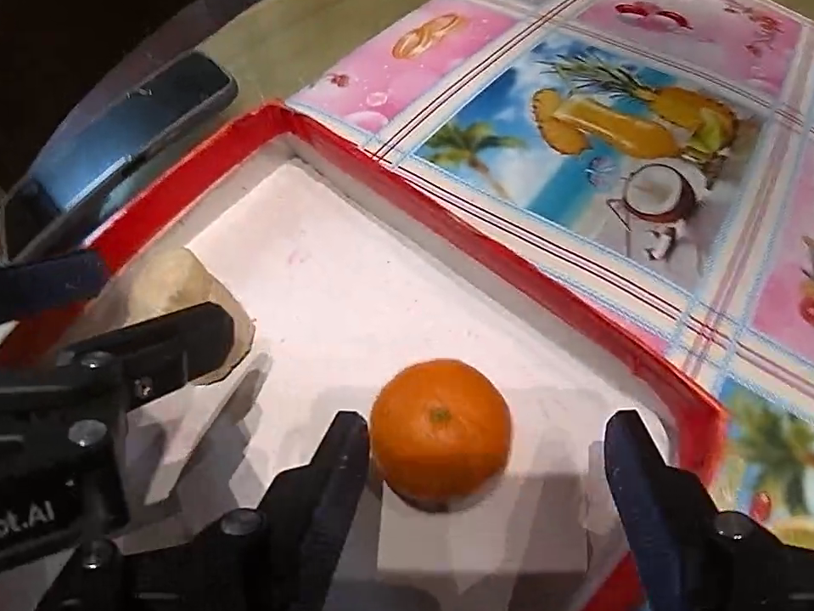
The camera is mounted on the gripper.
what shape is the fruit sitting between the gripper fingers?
it's round, like a slightly squashed ball.

Tell me the distance from the viewpoint to the orange @ (441, 430).
11.9 cm

Is the orange @ (441, 430)'s width under 2 cm? True or false?
False

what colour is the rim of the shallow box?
red

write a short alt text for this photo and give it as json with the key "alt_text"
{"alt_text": "black robot grippers reaching over an orange in a shallow box on a fruit-patterned tablecloth"}

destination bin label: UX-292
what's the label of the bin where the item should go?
UX-292

